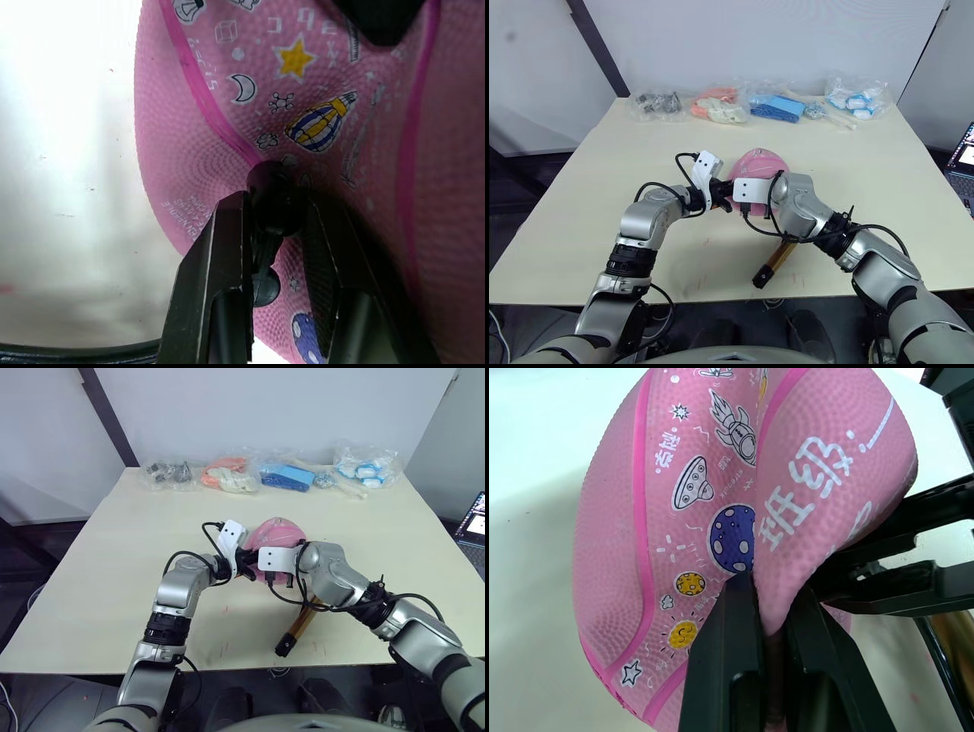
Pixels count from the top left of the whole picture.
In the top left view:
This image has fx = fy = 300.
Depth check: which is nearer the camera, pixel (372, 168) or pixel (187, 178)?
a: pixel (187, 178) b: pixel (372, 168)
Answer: b
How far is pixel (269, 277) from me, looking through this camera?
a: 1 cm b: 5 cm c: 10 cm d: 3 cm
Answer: c
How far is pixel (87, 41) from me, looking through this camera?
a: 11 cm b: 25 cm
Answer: a
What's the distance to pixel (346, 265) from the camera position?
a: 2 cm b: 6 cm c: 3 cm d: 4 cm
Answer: b
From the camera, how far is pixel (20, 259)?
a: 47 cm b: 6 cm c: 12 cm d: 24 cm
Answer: c
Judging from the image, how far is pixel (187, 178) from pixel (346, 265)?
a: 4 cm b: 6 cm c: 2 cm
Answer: b
